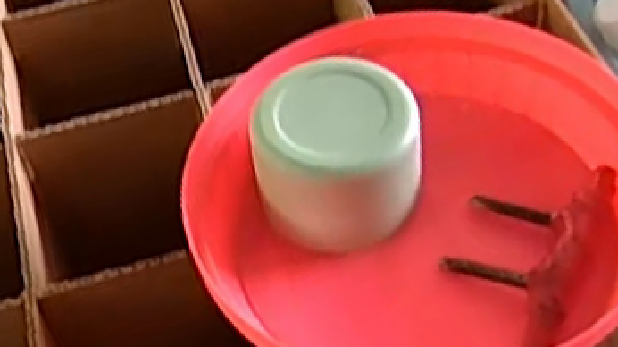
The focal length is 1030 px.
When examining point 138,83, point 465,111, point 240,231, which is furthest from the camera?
point 138,83

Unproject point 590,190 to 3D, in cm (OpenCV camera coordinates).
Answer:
(14.6, 0.9, 53.4)

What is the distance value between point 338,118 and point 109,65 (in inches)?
10.40

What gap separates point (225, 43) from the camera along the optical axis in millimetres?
730

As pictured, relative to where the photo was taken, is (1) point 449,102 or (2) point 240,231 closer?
(2) point 240,231

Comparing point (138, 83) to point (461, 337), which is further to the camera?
point (138, 83)

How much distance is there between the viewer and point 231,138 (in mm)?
549

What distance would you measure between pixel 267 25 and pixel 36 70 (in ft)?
0.543

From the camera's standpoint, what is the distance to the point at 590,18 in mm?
676

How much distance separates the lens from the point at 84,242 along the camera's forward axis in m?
0.682

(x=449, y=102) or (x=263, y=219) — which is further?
(x=449, y=102)

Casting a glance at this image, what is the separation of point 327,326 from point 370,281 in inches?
1.39

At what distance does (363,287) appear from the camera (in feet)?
1.728

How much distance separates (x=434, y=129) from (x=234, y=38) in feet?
0.669

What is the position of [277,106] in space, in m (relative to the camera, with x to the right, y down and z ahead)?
(-0.016, -0.034, 0.520)

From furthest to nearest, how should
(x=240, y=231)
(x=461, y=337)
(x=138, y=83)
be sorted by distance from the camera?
(x=138, y=83) > (x=240, y=231) > (x=461, y=337)

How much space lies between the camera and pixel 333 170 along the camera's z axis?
49.9 centimetres

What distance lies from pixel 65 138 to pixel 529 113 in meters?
0.276

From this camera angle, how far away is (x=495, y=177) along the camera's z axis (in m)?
0.566

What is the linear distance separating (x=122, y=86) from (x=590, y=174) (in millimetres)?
344

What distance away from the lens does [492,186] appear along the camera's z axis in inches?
21.94

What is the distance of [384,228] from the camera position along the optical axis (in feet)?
1.714

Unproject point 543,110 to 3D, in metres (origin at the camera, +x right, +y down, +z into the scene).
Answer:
(0.131, -0.035, 0.573)
